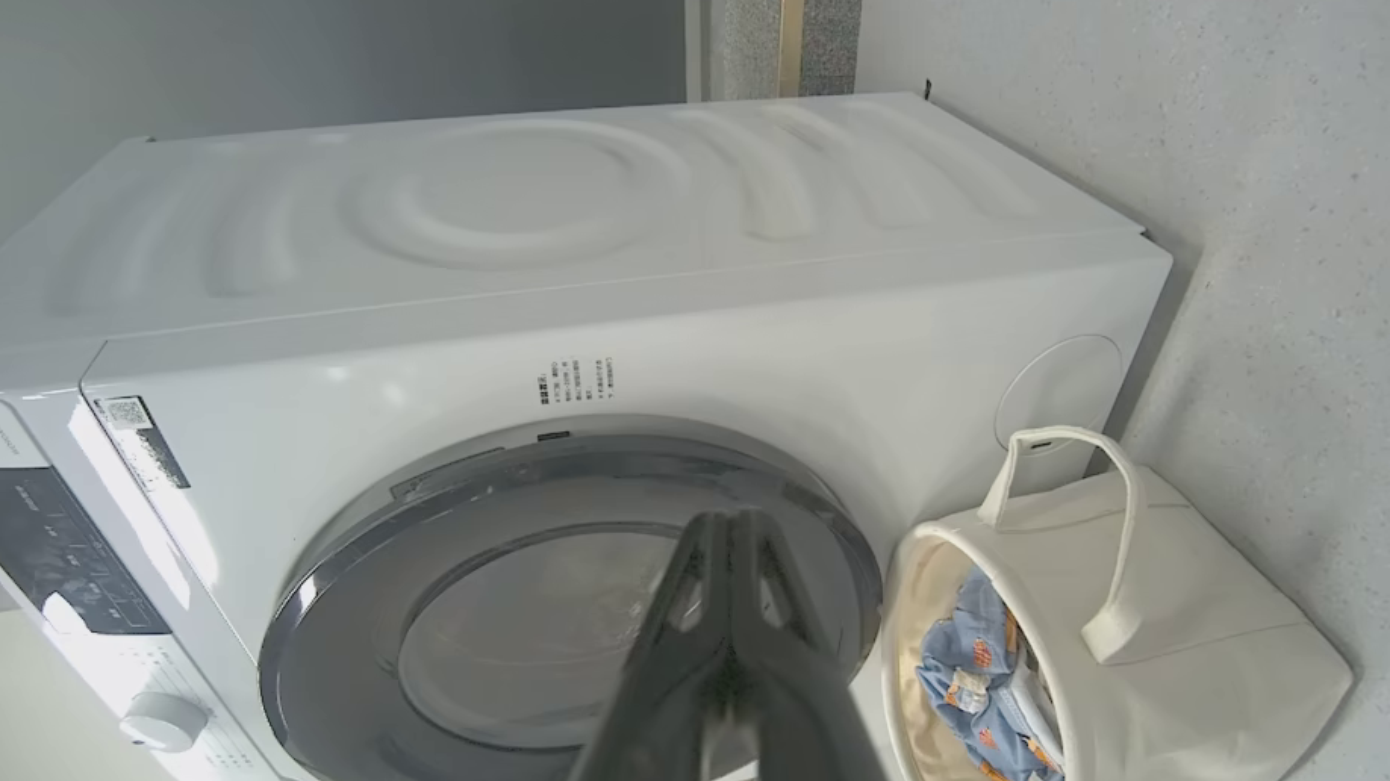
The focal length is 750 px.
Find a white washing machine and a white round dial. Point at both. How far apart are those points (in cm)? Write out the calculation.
White washing machine: pixel (323, 412), depth ≈ 39.4 cm
White round dial: pixel (162, 722), depth ≈ 52.0 cm
Offset across the image ≈ 28.9 cm
Depth offset = 52.0 - 39.4 = 12.6 cm
Straight-line distance = √(offset across the image² + depth offset²) = √(28.9² + 12.6²) = 31.5 cm
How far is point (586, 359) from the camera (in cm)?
40.2
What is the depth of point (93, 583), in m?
0.449
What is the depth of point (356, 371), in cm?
38.1
